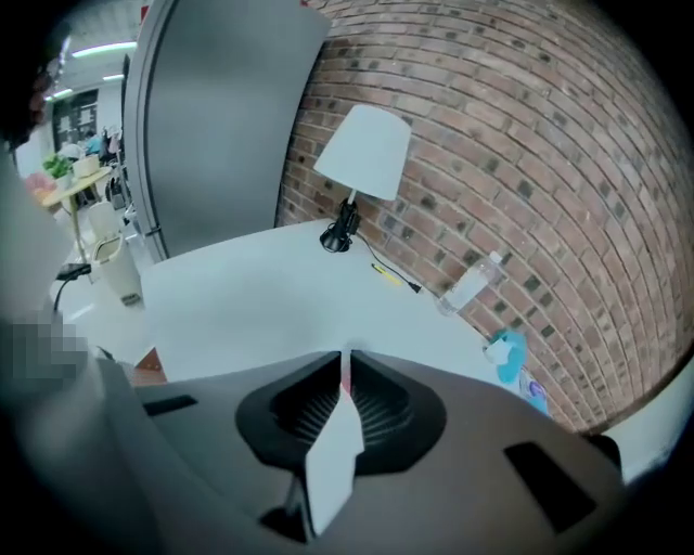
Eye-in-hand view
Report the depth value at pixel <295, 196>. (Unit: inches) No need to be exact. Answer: 28 in
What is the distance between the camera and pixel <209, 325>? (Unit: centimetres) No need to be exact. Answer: 21 cm
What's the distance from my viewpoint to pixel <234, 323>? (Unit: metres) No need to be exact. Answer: 0.23 m
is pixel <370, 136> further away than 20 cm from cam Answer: Yes
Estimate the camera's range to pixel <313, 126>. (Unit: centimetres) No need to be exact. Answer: 51 cm
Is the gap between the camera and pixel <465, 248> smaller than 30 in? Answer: Yes
